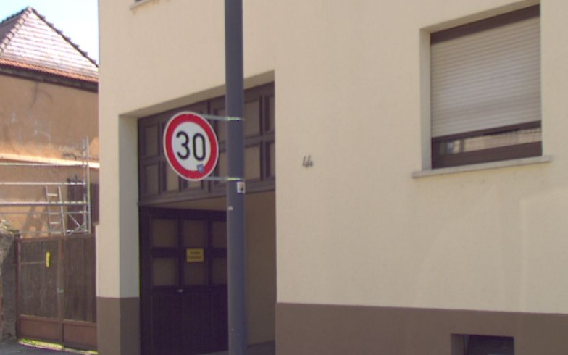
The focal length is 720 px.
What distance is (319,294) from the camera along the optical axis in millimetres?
7814

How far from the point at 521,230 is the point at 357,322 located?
6.43ft

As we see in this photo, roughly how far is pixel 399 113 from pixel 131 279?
5.22m

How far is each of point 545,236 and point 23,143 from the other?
56.9ft

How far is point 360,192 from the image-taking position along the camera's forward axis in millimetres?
7482

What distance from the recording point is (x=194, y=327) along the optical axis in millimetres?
11255

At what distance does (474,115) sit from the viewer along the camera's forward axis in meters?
6.86

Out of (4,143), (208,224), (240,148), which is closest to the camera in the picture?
(240,148)

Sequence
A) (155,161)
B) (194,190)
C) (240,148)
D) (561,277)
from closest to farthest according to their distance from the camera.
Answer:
(561,277), (240,148), (194,190), (155,161)

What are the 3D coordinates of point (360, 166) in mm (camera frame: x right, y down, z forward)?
(777, -97, 7500)

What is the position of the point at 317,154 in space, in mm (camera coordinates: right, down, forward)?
(357, -232, 7929)

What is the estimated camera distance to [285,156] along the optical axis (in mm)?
8321

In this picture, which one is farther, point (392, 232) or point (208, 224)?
point (208, 224)

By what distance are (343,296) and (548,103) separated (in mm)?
2769

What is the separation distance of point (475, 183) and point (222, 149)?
2284mm

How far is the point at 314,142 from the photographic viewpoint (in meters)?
7.97

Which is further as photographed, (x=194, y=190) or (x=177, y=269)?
(x=177, y=269)

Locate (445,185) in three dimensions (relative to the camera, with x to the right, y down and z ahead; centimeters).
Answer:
(149, 8, 681)

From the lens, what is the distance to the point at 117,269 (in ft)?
34.5

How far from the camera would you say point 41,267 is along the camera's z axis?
12957mm

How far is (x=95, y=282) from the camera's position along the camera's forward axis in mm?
11683

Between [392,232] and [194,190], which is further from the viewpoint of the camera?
[194,190]

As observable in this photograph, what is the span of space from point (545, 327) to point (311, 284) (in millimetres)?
2637
